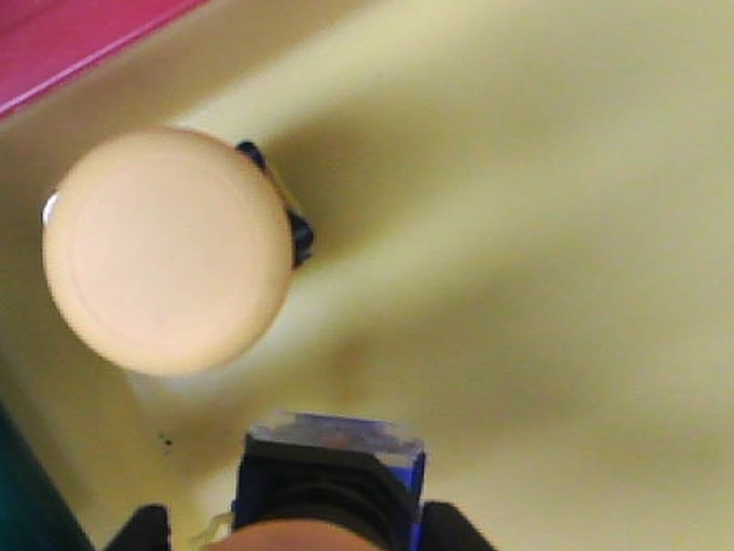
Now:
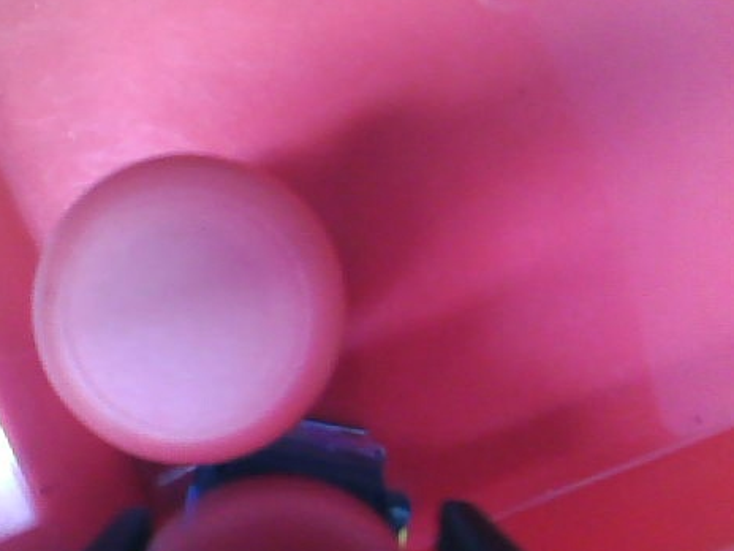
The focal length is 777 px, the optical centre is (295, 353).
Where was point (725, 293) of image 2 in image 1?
out of view
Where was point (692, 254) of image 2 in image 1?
out of view
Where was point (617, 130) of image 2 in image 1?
out of view
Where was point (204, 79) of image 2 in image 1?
out of view
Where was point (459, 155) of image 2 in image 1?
out of view
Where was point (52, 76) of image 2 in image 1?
out of view
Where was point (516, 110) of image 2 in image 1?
out of view
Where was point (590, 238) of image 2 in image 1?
out of view
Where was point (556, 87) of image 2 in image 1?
out of view
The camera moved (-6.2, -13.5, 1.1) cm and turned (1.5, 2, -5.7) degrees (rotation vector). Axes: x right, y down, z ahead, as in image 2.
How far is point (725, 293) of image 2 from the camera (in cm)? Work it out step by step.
In image 1: out of view, so can't triangulate
Depth by eye ≈ 17.3 cm
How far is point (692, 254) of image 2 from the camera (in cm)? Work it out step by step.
In image 1: out of view, so can't triangulate
Depth by eye ≈ 17.2 cm
